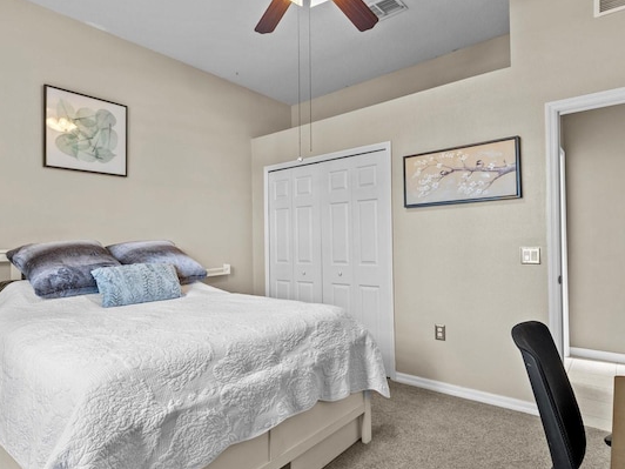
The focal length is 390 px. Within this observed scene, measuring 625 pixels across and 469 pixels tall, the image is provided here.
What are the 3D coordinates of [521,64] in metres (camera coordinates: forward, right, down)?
(2.72, 1.43, -1.17)

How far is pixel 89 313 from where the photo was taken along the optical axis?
1.97 m

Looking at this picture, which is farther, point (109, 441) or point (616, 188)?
point (616, 188)

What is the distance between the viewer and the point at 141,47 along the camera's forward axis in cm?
339

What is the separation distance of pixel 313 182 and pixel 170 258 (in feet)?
5.20

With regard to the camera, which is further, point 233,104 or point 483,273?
point 233,104

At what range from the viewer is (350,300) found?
3583 millimetres

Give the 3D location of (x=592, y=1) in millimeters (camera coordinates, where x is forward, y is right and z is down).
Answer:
(2450, 1729, -1438)

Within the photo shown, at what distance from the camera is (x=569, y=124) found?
148 inches

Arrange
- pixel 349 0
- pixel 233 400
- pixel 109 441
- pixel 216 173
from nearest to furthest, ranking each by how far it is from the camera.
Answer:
pixel 109 441 < pixel 233 400 < pixel 349 0 < pixel 216 173

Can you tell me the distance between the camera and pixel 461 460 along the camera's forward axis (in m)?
2.07

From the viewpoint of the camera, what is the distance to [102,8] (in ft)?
9.35

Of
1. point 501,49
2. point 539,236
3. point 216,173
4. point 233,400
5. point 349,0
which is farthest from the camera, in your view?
point 216,173

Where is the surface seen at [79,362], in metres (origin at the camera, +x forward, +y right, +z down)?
(1.25, -0.76, 0.42)

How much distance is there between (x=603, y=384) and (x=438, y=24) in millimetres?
3080

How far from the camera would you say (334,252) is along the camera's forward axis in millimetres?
3691

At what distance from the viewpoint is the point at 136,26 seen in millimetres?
3082

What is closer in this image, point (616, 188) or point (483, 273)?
point (483, 273)

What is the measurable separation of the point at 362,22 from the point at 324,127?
4.98 ft

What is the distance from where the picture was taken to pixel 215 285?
3982 mm

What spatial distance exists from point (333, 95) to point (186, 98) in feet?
5.47

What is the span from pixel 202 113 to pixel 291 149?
0.96m

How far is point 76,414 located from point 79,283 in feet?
4.74
